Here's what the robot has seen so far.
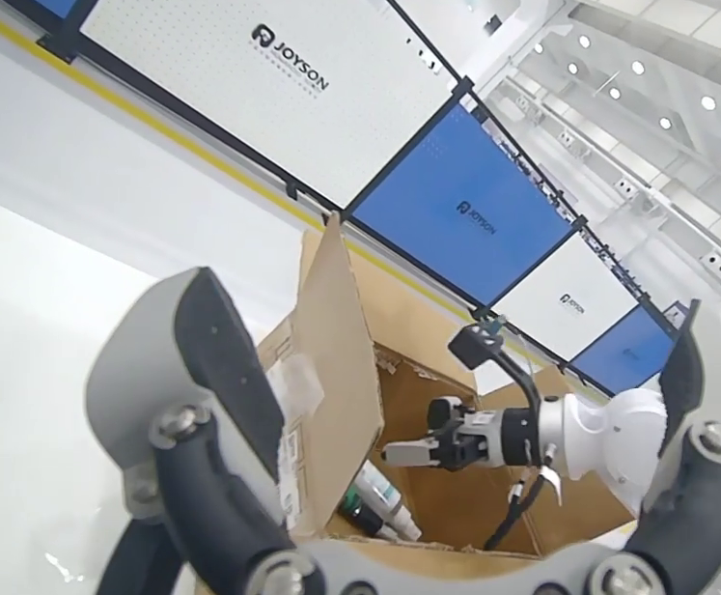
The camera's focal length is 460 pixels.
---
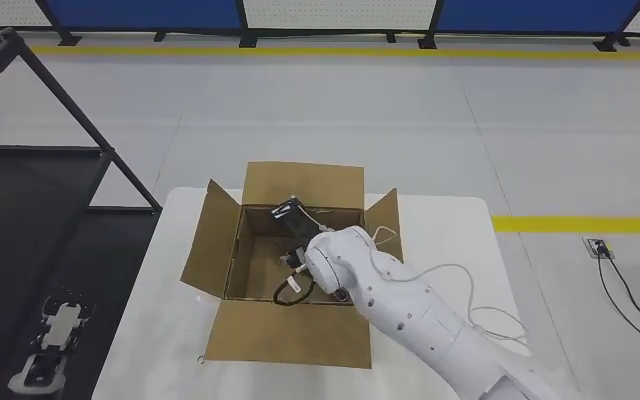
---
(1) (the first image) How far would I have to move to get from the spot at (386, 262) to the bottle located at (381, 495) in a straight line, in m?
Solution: Around 2.61 metres.
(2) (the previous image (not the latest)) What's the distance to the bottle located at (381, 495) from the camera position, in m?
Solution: Close to 0.56 metres.
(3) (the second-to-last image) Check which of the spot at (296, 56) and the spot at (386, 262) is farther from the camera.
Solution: The spot at (386, 262) is the farther one.
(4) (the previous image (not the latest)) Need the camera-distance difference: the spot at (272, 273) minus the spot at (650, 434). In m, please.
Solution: That's about 1.78 metres.
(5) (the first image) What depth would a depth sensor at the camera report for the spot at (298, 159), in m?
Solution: It's about 2.65 metres away.
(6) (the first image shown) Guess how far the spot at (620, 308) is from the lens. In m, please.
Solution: I'd say 4.04 metres.
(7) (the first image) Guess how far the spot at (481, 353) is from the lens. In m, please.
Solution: The depth is 0.43 metres.
